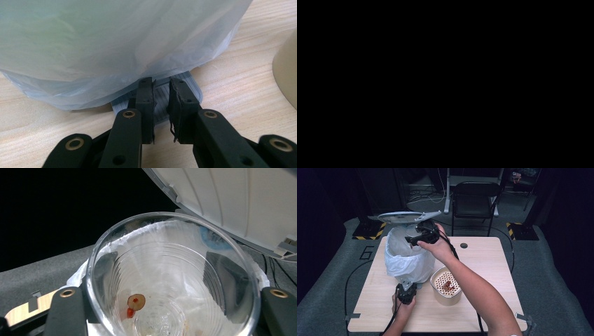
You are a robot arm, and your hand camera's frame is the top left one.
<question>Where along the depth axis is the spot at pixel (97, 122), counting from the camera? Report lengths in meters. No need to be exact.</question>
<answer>0.12 meters</answer>
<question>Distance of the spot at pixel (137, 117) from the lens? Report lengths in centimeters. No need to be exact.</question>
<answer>7 centimeters</answer>
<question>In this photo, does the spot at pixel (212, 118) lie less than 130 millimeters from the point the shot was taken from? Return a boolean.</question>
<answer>True</answer>
